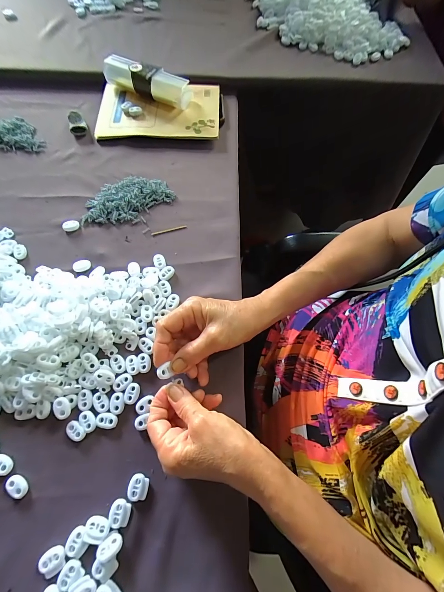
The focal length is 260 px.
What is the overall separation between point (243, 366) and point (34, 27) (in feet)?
2.754

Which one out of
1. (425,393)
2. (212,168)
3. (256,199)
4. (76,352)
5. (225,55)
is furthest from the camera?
(256,199)

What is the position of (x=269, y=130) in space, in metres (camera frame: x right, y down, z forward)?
(0.100, -0.354, 0.557)

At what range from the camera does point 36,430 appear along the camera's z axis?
278mm

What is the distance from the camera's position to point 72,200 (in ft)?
1.305

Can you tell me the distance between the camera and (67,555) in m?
0.239

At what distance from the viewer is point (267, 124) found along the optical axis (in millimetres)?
545

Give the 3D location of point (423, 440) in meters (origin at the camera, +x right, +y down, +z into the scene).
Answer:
(0.125, 0.089, 0.162)

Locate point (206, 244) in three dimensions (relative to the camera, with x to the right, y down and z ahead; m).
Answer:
(-0.022, -0.073, 0.371)

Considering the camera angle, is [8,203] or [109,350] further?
[8,203]

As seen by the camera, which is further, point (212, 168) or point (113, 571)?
point (212, 168)

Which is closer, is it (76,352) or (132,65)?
(76,352)

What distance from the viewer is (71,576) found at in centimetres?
23.3

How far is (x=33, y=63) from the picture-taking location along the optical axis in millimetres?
507

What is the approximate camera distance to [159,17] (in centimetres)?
56.8

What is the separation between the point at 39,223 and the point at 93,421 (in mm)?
291

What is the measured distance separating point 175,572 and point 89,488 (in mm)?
110

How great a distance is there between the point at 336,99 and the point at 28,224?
0.599m

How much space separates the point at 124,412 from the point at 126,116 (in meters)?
0.474

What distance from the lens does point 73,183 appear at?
407mm

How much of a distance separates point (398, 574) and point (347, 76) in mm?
713

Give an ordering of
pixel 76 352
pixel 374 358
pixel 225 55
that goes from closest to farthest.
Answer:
pixel 374 358, pixel 76 352, pixel 225 55

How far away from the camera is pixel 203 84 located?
0.488 meters
